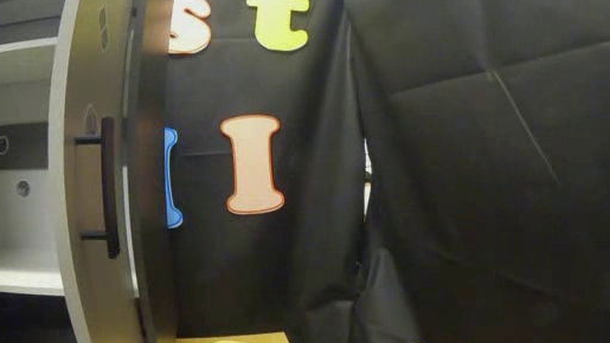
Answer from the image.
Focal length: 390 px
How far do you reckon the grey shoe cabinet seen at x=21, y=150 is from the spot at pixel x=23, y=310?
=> 44.1 cm
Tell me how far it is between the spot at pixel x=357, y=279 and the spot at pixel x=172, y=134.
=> 67.9 cm
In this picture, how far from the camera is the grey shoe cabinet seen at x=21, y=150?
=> 70.0 cm
